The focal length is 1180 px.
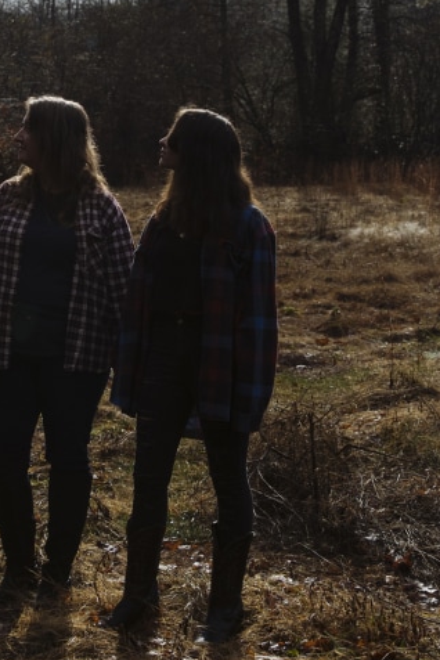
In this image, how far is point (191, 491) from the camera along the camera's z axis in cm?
654

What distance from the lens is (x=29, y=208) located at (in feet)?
15.6

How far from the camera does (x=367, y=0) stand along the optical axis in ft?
92.6

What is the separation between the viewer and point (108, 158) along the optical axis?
86.4ft

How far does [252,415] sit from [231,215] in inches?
29.1

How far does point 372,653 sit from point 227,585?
1.91ft

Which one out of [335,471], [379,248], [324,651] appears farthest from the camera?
[379,248]

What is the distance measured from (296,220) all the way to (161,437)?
13742 mm

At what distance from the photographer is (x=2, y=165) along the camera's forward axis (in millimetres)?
23376

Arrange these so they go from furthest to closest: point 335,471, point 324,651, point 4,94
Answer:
point 4,94 > point 335,471 > point 324,651

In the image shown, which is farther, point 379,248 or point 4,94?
point 4,94

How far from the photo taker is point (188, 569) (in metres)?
5.52

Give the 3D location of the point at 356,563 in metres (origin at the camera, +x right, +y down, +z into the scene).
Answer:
(0.61, 1.05, 5.66)

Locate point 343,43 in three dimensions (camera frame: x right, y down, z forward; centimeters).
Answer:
(328, -754, 3096)

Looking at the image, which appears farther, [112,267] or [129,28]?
[129,28]

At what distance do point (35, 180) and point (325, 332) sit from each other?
6429mm

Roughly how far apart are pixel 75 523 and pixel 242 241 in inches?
56.6

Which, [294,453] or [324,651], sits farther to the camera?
[294,453]

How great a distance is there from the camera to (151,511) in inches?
181

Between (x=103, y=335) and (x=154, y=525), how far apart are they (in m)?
0.76

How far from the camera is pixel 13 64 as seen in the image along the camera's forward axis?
26586 millimetres

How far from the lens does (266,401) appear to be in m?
4.46

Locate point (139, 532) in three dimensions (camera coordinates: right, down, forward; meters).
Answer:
(-0.31, 0.76, 4.63)
